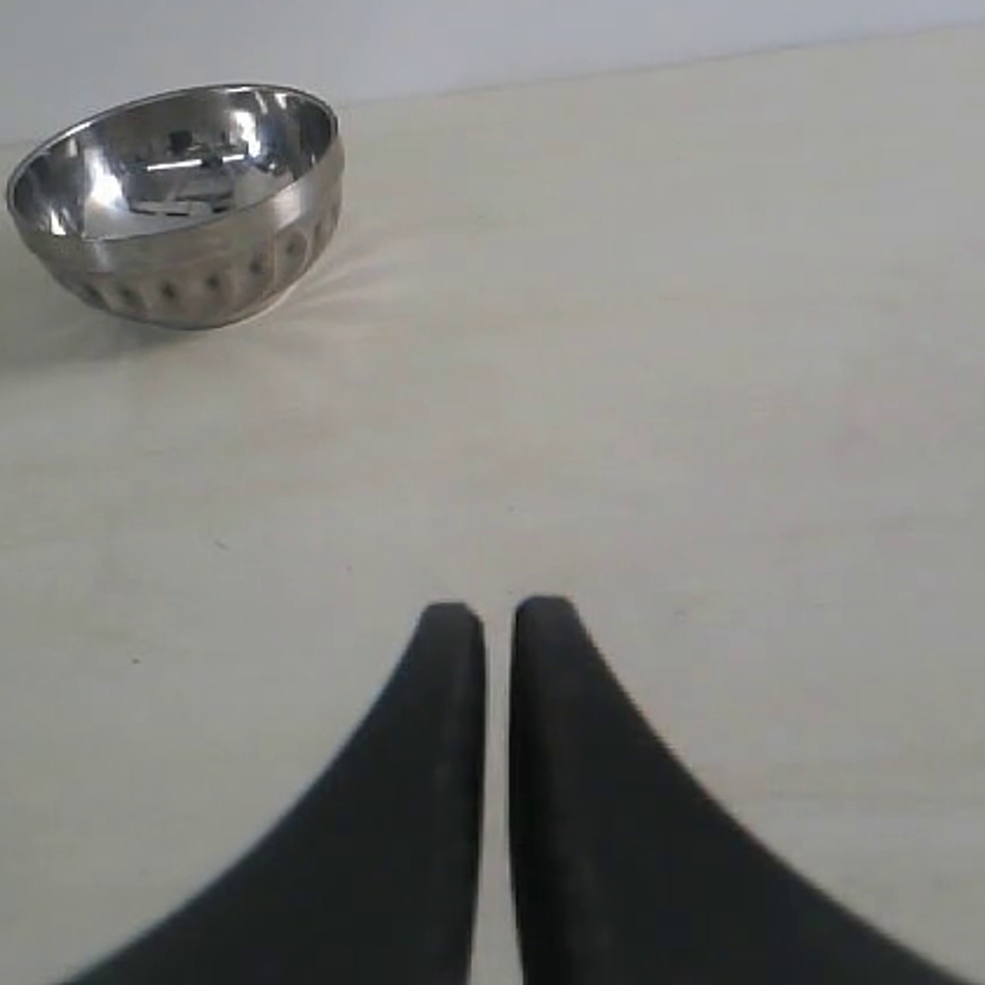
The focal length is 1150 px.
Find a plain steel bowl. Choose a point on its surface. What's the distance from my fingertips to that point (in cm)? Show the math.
Where the fingertips would meet: pixel (495, 685), depth ~ 12.0 cm
Plain steel bowl: pixel (162, 200), depth ~ 50.7 cm
Ahead = object depth - fingertip depth = 50.7 - 12.0 = 38.7 cm
Right of the fingertips ~ -14.7 cm
Down from the fingertips ~ -11.0 cm
Total distance = sqrt(ahead**2 + right**2 + down**2) = sqrt(38.7**2 + (-14.7)**2 + (-11.0)**2) = 42.8 cm
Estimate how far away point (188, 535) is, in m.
0.392
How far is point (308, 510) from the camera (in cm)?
39.5
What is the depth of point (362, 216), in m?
0.561
